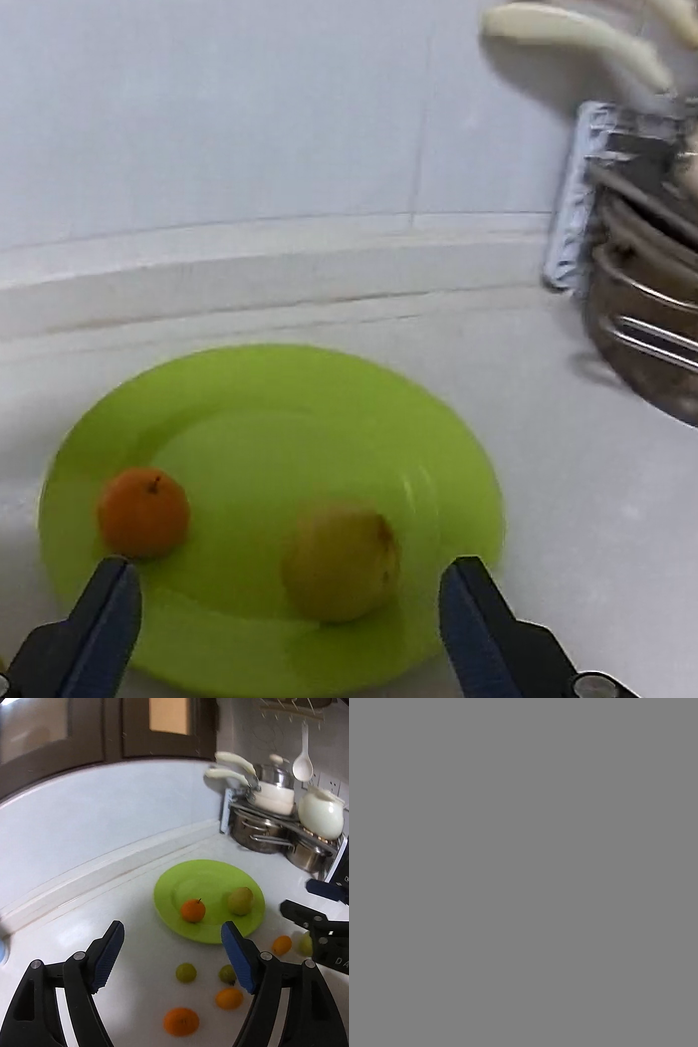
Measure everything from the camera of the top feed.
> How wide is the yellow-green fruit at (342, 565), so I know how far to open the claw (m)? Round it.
It's about 0.05 m across.
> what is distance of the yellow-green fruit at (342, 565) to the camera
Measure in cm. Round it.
It's roughly 22 cm from the lens.
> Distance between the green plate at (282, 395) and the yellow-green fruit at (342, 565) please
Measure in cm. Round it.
approx 15 cm
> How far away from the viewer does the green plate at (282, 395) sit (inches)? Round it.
Looks like 14 in.
